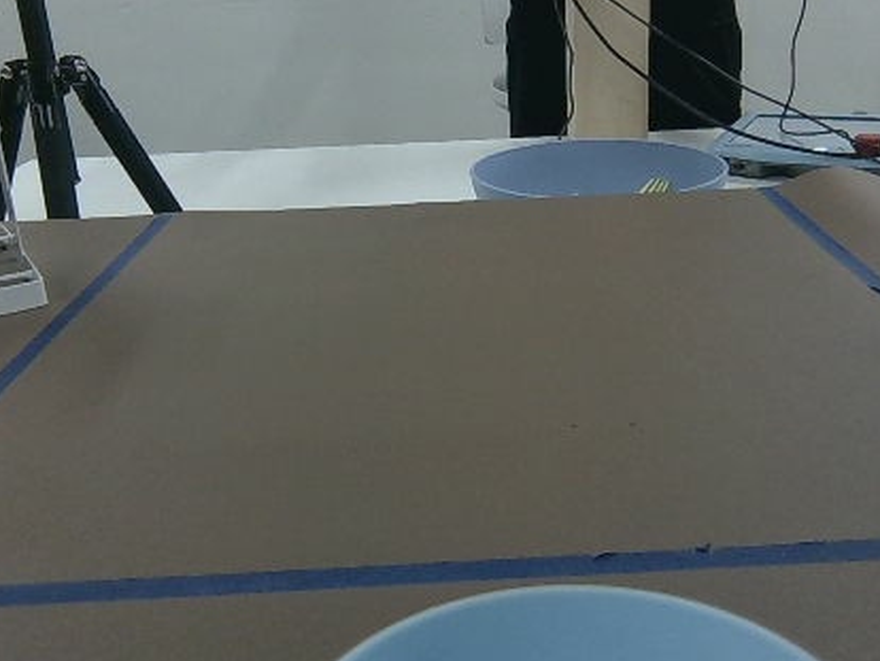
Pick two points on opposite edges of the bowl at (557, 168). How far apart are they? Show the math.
Actual size ~ 19.9 cm
Edge pixels: (470, 171), (723, 162)
Apparent size = sqrt((723 - 470)**2 + (171 - 162)**2) = 253 px
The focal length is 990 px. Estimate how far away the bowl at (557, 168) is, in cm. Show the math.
Distance = focal length * actual size / apparent size = 990 * 19.9 / 253 = 77.9 cm
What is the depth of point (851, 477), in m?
0.33
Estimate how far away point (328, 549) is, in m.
0.30
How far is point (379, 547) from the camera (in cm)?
30.1
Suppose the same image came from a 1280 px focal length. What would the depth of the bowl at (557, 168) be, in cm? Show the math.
Distance = focal length * actual size / apparent size = 1280 * 19.9 / 253 = 100.7 cm
